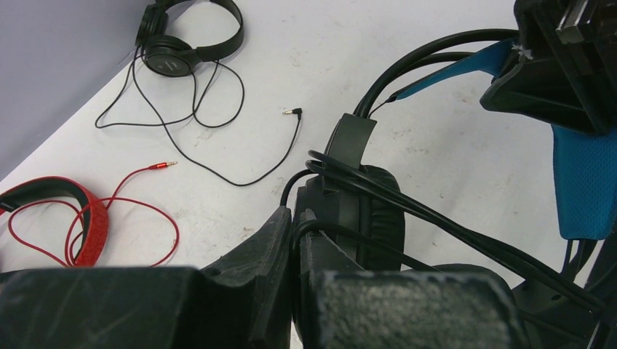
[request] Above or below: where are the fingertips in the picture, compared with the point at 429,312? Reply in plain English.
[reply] In the picture, the fingertips are above the point at 429,312.
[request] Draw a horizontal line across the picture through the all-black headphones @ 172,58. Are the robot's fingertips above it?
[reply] No.
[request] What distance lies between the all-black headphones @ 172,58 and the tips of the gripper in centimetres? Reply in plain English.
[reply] Approximately 40.6 cm.
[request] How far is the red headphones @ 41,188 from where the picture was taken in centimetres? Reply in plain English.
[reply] Somewhere near 41.5 cm.
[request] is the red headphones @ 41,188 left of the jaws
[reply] yes
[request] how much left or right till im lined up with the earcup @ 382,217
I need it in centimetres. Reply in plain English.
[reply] 4.7 cm to the right, approximately.
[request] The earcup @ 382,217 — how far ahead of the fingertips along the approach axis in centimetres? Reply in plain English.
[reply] Close to 1.3 cm.
